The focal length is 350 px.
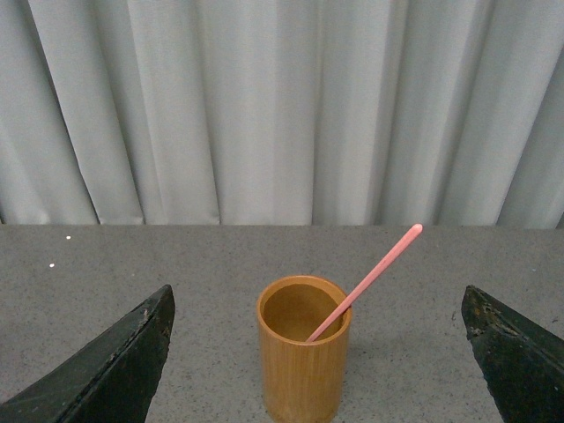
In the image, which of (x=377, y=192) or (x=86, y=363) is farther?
(x=377, y=192)

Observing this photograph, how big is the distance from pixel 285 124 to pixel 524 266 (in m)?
0.435

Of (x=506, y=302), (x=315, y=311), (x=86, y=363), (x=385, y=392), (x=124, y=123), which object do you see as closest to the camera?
(x=86, y=363)

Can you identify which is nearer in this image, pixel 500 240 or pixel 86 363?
pixel 86 363

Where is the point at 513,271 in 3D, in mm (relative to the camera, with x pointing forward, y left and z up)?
(534, -355, -86)

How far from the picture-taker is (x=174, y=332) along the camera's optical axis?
43.5cm

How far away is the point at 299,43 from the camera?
0.490 meters

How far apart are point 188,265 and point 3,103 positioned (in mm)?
371

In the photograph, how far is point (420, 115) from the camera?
585mm

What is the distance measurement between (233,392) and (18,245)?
0.474m

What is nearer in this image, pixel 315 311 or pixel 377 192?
pixel 315 311

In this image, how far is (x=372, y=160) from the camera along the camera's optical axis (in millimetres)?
589

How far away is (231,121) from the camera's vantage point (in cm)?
56.8

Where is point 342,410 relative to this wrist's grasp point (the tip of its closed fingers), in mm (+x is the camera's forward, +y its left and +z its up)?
(252, -53, -174)

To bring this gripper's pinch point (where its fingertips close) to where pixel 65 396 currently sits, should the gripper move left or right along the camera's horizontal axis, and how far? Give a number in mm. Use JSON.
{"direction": "left", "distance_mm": 46}

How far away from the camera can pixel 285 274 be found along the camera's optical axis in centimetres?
52.9

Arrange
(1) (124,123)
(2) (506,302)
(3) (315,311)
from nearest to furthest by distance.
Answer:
(3) (315,311) < (2) (506,302) < (1) (124,123)

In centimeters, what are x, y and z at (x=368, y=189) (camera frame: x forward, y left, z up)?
(61.8, -15.2, 4.7)

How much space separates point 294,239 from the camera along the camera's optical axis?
607 millimetres

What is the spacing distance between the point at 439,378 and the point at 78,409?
408mm

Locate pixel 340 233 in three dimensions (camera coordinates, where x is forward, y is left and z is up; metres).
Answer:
(0.624, -0.103, -0.031)

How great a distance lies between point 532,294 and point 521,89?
0.309 metres

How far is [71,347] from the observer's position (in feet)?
1.367

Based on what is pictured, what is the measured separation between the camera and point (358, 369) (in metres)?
0.390

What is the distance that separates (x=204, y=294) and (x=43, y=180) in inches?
14.27

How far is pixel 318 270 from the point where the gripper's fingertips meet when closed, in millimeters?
443

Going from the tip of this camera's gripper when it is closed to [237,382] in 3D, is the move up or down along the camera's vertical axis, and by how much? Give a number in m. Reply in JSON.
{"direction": "down", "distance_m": 0.158}
